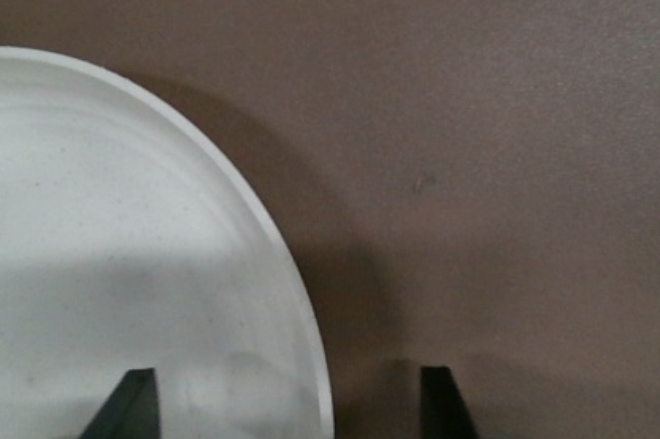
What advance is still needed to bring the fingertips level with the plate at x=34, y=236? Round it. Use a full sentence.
Counting only the direction the gripper points, the plate at x=34, y=236 is ahead of the jaw tips by 0.02 meters.
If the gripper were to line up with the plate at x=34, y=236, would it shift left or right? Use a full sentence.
Aligning the TCP with the plate at x=34, y=236 requires a shift to the left.
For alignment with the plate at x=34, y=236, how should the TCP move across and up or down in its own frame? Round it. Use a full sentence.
Aligning the claw with the plate at x=34, y=236 in the gripper's frame takes 0.07 meters to the left and 0.04 meters up.
